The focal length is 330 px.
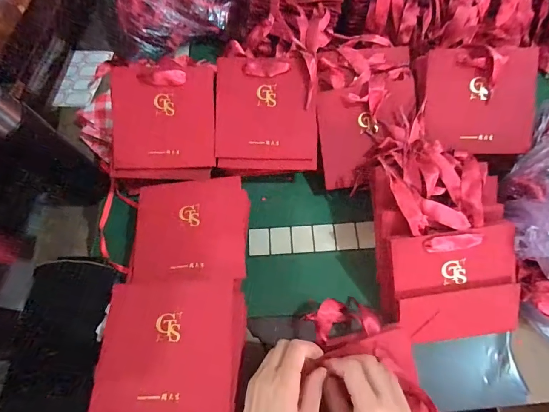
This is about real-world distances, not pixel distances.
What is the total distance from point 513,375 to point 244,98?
0.481 meters

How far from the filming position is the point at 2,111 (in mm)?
342

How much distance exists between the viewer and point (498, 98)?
44.6cm

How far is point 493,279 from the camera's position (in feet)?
1.265

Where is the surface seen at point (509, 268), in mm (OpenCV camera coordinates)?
(271, 72, 382)

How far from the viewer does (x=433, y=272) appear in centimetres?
38.6

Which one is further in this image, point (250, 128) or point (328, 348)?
point (250, 128)

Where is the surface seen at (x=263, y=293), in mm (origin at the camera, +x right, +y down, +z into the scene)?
(-15, 120, 454)

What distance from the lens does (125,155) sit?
453 mm

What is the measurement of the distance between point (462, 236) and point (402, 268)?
0.243 feet

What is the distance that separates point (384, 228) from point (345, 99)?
191 millimetres

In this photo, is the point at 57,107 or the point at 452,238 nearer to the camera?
the point at 452,238

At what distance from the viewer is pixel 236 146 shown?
47.0 cm

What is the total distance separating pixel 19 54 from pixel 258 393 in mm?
510

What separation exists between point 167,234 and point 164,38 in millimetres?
385

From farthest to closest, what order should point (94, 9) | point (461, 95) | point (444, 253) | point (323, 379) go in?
point (94, 9) → point (461, 95) → point (444, 253) → point (323, 379)

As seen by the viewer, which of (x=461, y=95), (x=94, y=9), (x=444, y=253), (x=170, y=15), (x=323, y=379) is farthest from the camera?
(x=94, y=9)

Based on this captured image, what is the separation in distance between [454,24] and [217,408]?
61.6 cm

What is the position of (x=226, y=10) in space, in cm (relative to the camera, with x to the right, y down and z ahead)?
(-8.5, -35.0, 59.1)

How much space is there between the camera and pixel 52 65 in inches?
19.79

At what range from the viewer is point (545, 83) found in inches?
21.65

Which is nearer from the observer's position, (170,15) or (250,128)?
(250,128)

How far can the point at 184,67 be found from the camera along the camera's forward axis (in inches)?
18.28
